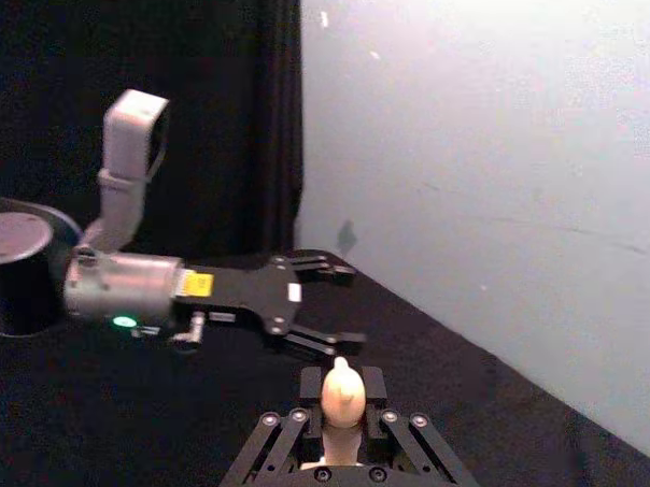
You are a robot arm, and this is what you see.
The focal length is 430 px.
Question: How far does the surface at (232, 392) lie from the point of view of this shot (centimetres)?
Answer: I'd say 42 cm.

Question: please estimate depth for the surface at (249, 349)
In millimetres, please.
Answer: Roughly 497 mm.

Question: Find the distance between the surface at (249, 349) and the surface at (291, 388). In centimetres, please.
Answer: Approximately 9 cm.

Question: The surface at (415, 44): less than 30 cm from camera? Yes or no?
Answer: No.

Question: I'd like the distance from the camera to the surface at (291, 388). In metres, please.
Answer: Depth: 0.43 m.

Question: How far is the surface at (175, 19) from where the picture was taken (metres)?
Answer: 0.82 m from the camera.

